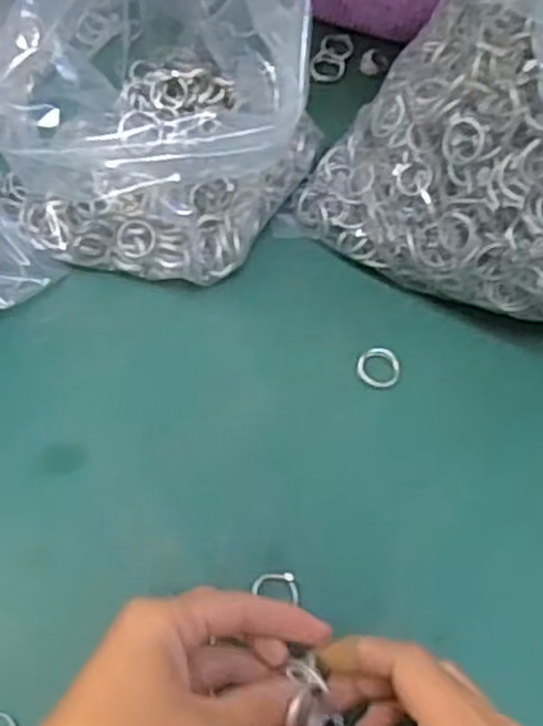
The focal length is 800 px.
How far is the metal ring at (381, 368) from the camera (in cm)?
42.1
